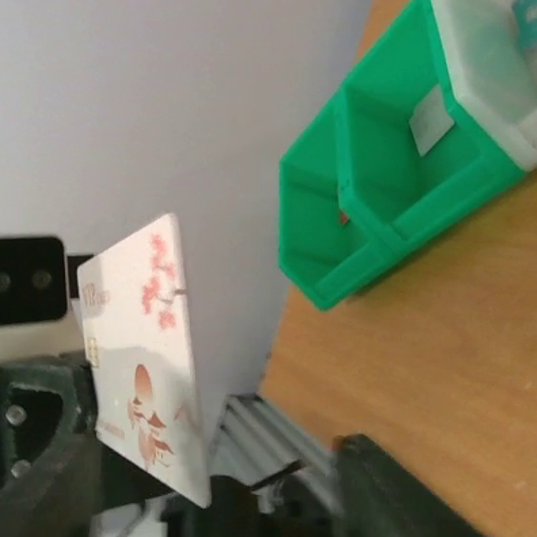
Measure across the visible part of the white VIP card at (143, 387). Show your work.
Real span ≈ 5.2 cm
Edges: (125, 239), (155, 477)
Span in the image = √((155 - 125)² + (477 - 239)²) = 240 px
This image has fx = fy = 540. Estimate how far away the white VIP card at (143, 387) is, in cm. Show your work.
Depth = focal length × real span / span in the image = 540 × 5.2 / 240 = 11.7 cm
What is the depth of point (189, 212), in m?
0.706
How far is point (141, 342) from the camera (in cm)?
11.7
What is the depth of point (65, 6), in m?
0.633
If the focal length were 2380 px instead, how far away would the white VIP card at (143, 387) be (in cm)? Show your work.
Depth = focal length × real span / span in the image = 2380 × 5.2 / 240 = 51.6 cm
